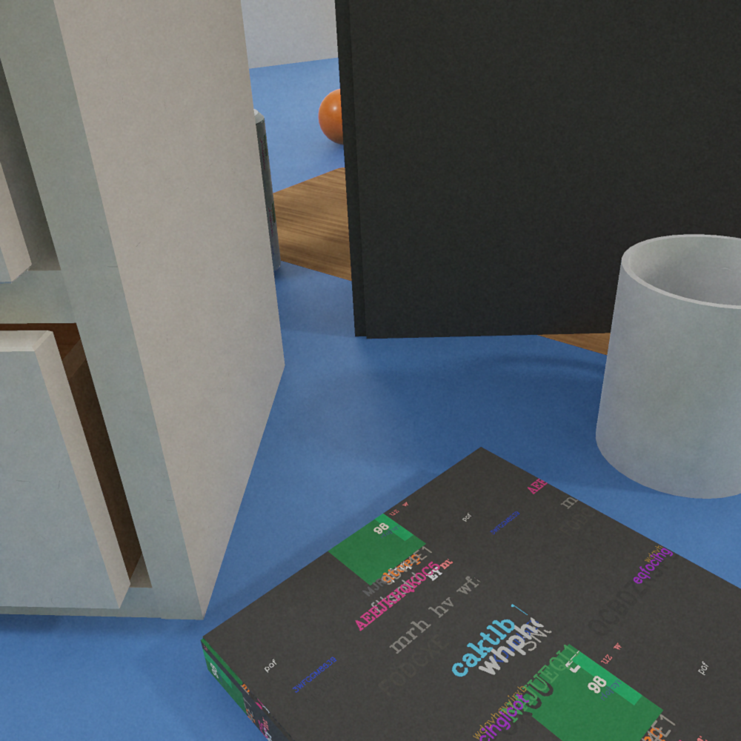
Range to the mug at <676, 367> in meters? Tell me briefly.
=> Close to 0.305 m.
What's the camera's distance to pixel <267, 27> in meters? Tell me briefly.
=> About 1.476 m.
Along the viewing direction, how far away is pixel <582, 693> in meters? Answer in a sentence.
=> The camera is 0.231 m from pixel <582, 693>.
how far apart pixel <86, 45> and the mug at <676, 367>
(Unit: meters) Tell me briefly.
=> Roughly 0.250 m.
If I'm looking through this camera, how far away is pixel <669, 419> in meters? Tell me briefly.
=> Approximately 0.317 m.
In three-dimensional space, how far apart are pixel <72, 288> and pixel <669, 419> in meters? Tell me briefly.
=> Somewhere around 0.248 m.
